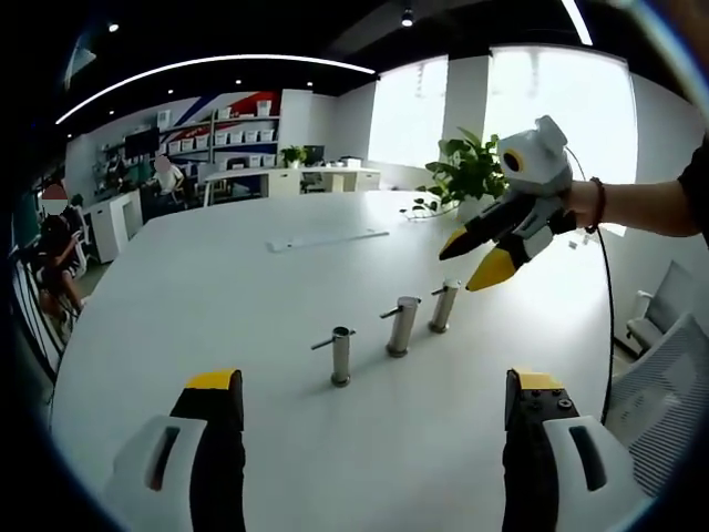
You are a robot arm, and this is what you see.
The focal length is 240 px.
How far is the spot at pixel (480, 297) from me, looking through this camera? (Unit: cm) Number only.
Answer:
36.3
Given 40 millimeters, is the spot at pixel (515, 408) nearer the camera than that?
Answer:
no
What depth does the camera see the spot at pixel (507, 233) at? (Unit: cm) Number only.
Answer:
20.5
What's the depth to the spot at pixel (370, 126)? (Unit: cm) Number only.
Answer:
392.0
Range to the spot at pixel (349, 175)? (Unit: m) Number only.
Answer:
3.372
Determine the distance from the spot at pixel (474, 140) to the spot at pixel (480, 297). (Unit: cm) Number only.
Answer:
65.2
